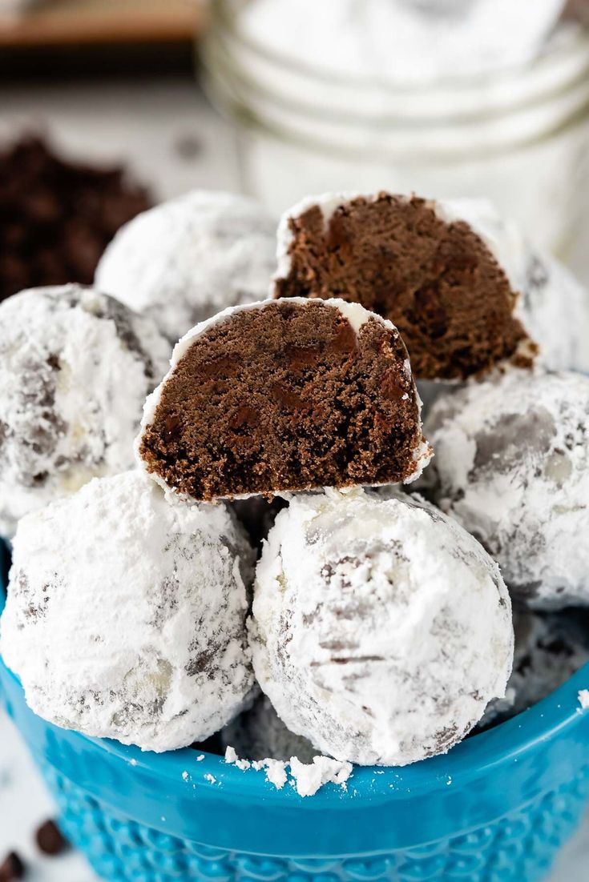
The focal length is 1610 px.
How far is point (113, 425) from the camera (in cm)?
22.2
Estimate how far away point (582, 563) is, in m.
0.22
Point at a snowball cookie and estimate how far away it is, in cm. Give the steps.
Pixel: (285, 404)
Opposite edges: (142, 422), (413, 388)
Apparent size = √((413 − 142)² + (422 − 388)²) = 273 px
Actual size ≈ 3.5 cm
Distance from the camera = focal length × actual size ÷ apparent size = 1610 × 3.5 ÷ 273 = 20.6 cm
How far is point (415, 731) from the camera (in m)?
0.20
